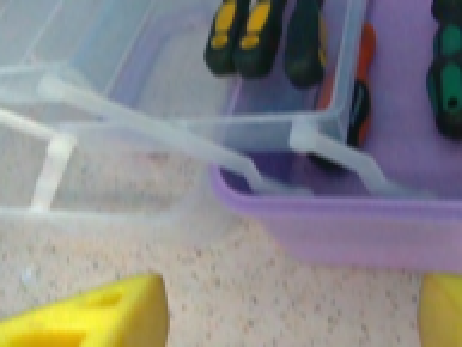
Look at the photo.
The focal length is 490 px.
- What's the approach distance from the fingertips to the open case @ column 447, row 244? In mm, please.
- 74 mm
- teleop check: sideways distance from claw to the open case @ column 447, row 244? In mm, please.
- right: 59 mm
